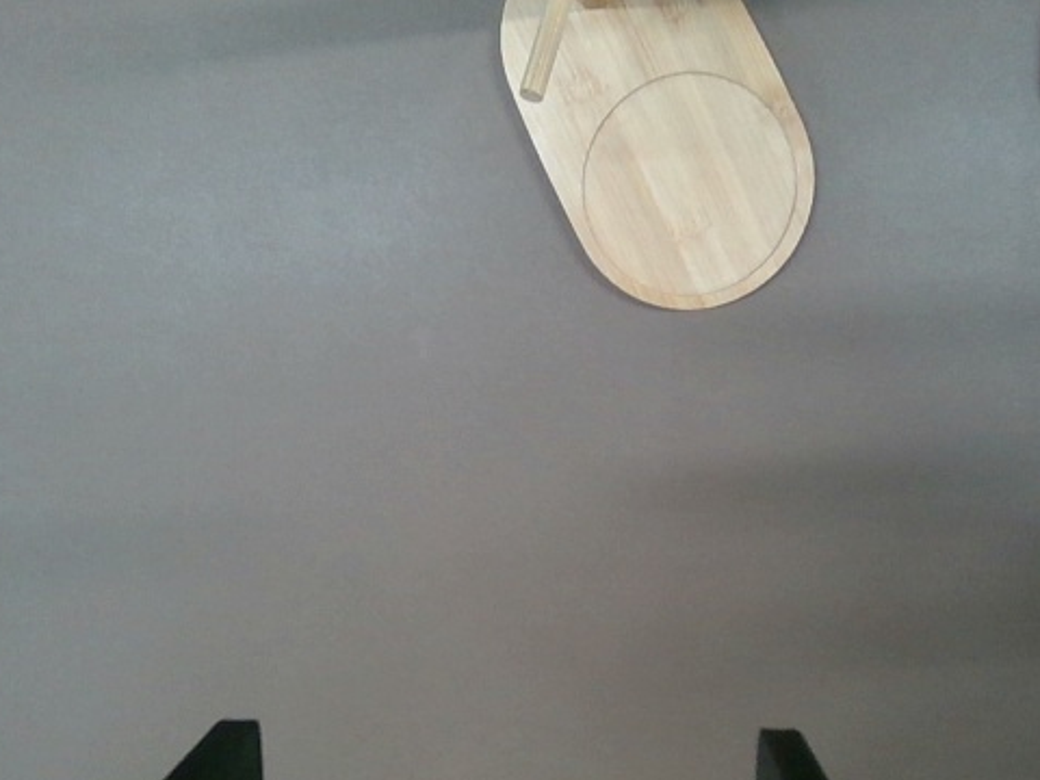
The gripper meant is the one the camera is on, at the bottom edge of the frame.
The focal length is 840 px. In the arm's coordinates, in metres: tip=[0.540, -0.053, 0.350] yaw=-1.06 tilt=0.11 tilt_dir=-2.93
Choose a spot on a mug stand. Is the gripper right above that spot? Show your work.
Mug stand: at (677, 157)
Spot straight below the gripper: (565, 447)
Gap right in the image: about 0.065 m
Gap up in the image: about 0.167 m
Image right, in the arm's axes = (cos(yaw), sin(yaw)) = (cos(-1.06), sin(-1.06)) = (0.489, -0.872)
Image up, in the arm's axes = (-sin(yaw), cos(yaw)) = (0.872, 0.489)
Move = gap right * image right + gap up * image up = 0.065 * (0.489, -0.872) + 0.167 * (0.872, 0.489) = (0.177, 0.025) m
Goal = tip + move = (0.540, -0.053) + (0.177, 0.025) = (0.717, -0.028) m
Distance to move = sqrt(0.177^2 + 0.025^2) = 0.179 m
Lined up (within 0.02 m)? 0.179 >= 0.02, so no
